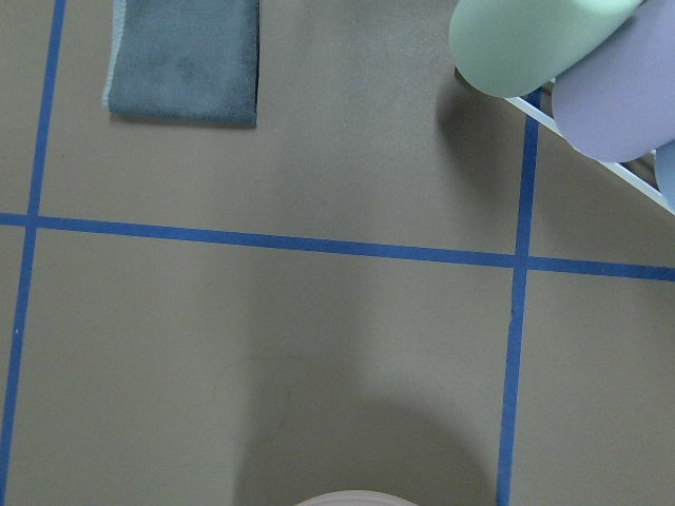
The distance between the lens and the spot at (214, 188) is 15.5 in.
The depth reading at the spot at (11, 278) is 16.0 in.
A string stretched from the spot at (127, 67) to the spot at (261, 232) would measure 6.8 in.
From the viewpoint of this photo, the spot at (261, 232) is 15.3 in away.
